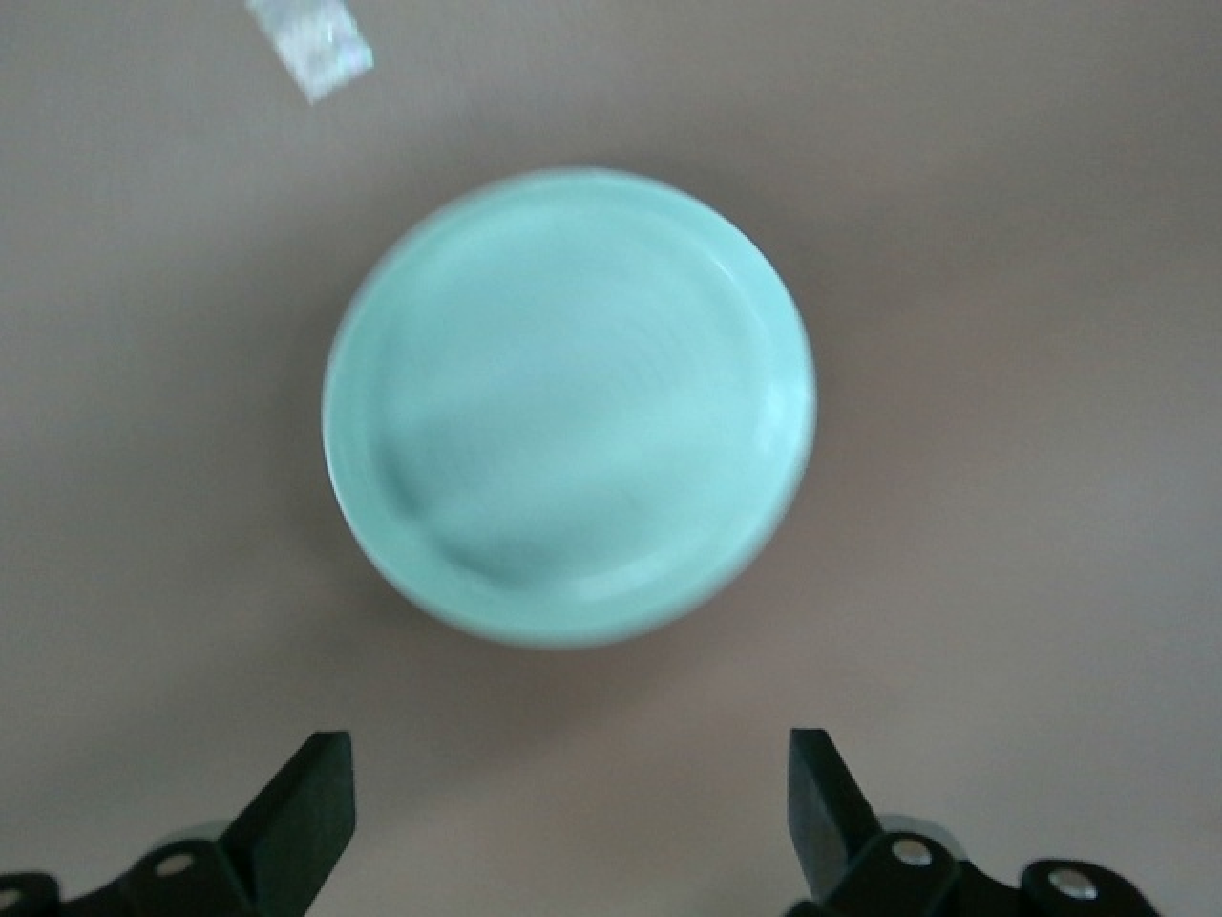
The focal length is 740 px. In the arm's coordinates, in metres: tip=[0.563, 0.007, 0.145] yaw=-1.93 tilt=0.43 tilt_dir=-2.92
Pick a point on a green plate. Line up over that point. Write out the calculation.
Green plate: pixel (569, 386)
Where the gripper would land: (501, 476)
Gap right in the image ~ 0.029 m
Gap up in the image ~ 0.033 m
Image right, in the arm's axes = (cos(yaw), sin(yaw)) = (cos(-1.93), sin(-1.93)) = (-0.352, -0.936)
Image up, in the arm's axes = (-sin(yaw), cos(yaw)) = (0.936, -0.352)
Move = gap right * image right + gap up * image up = 0.029 * (-0.352, -0.936) + 0.033 * (0.936, -0.352) = (0.021, -0.039) m
Target = tip + move = (0.563, 0.007) + (0.021, -0.039) = (0.584, -0.032) m
Distance to move = sqrt(0.021**2 + (-0.039)**2) = 0.044 m
Lined up before moving (within 0.02 m)? 0.044 >= 0.02, so no
